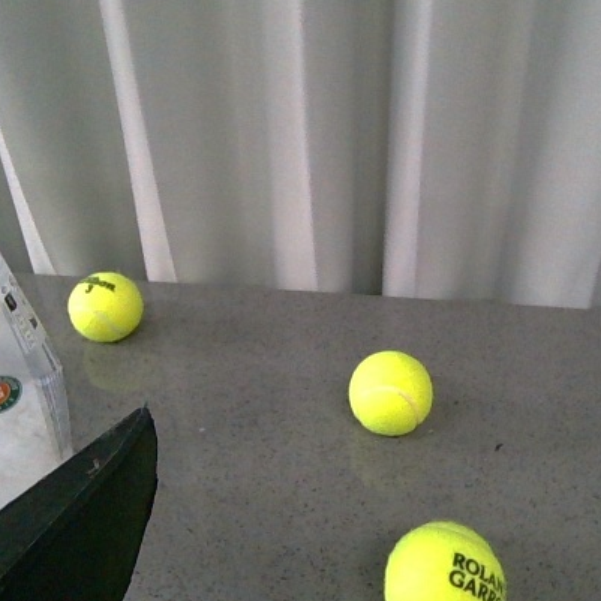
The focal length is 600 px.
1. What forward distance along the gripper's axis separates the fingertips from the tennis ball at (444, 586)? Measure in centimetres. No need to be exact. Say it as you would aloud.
eleven centimetres
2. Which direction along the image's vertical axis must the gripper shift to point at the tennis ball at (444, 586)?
down
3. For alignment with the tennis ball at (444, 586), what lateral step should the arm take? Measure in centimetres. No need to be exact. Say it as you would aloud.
right: four centimetres
